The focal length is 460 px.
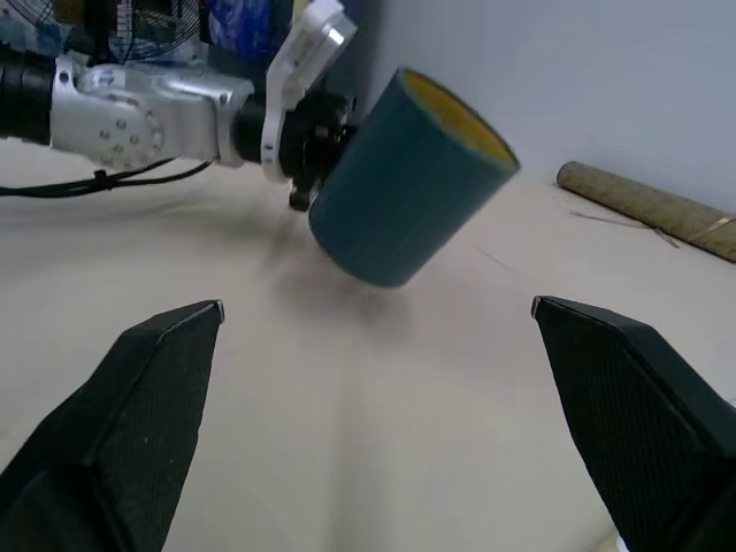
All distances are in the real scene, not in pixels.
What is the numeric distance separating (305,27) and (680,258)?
0.536m

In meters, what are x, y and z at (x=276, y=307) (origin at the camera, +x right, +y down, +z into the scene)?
(-0.053, 0.020, 0.283)

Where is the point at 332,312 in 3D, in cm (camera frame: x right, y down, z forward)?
(-1.8, 2.3, 29.0)

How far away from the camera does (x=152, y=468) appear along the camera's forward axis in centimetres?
6.7

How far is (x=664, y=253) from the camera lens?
1.821 ft

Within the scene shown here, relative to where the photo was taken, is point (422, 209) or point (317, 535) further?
point (422, 209)

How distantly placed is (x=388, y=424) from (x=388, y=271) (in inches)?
3.24

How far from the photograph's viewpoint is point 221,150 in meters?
0.306

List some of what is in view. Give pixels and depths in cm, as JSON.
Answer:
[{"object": "mug", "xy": [404, 183], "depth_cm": 22.2}]

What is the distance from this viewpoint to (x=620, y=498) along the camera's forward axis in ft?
0.230

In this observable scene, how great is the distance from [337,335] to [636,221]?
0.613 m

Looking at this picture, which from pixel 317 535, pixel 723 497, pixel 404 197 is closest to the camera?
pixel 723 497

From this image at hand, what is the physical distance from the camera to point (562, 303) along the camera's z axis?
94mm

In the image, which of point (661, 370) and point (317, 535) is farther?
point (317, 535)

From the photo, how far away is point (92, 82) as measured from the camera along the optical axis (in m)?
0.276

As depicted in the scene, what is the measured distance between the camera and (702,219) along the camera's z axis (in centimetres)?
62.0

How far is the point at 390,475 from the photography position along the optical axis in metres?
0.190
